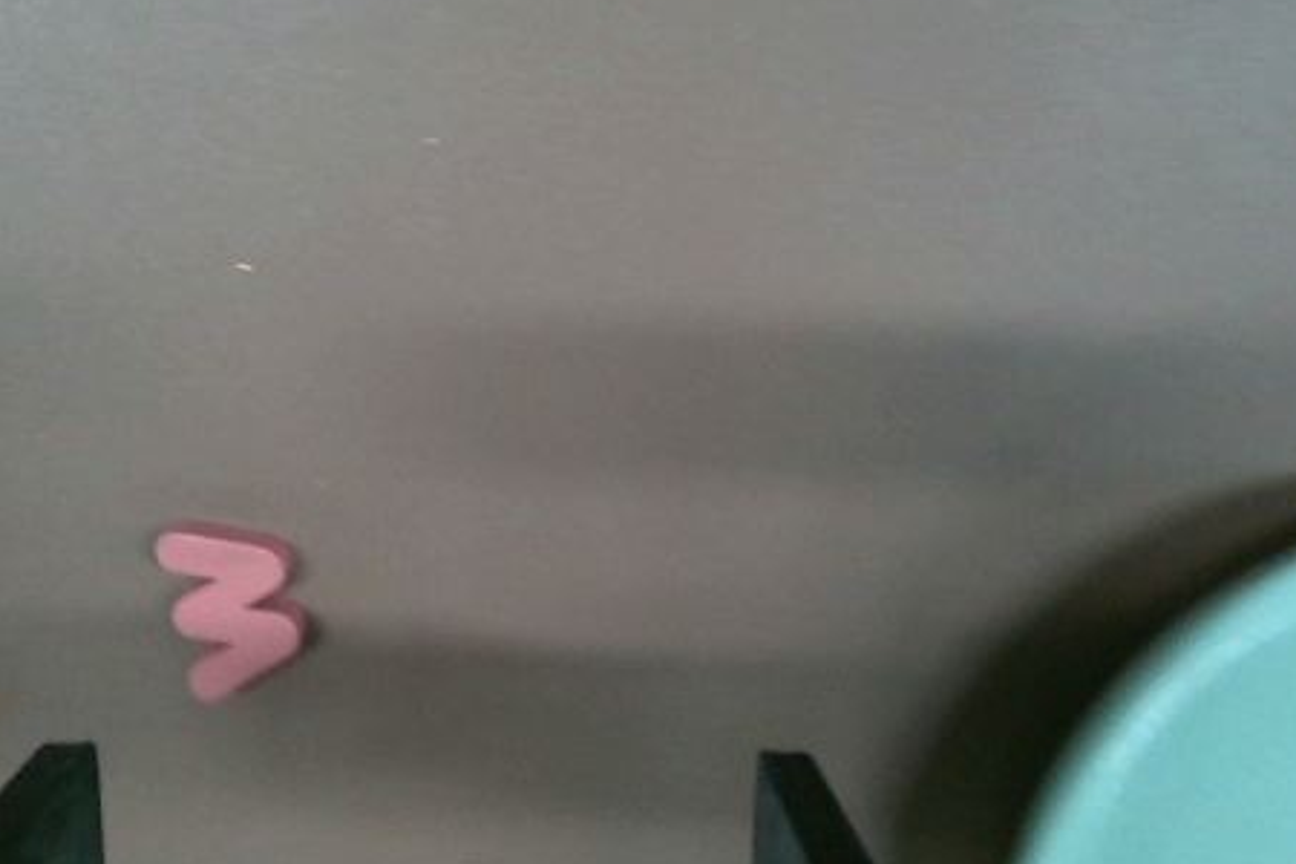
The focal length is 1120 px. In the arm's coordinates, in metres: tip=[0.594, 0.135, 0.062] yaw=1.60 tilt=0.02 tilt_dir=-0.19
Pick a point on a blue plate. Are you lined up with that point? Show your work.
Blue plate: at (1231, 816)
Spot straight below the gripper: (457, 616)
Gap right in the image ≈ 0.162 m
Gap up in the image ≈ -0.045 m
Image right, in the arm's axes = (cos(yaw), sin(yaw)) = (cos(1.60), sin(1.60)) = (-0.029, 1.000)
Image up, in the arm's axes = (-sin(yaw), cos(yaw)) = (-1.000, -0.029)
Move = gap right × image right + gap up × image up = 0.162 × (-0.029, 1.000) + (-0.045) × (-1.000, -0.029) = (0.040, 0.163) m
New position = tip + move = (0.594, 0.135) + (0.040, 0.163) = (0.634, 0.298) m
Distance to move = √(0.040² + 0.163²) = 0.168 m
Lined up (within 0.02 m)? 0.168 ≥ 0.02, so no
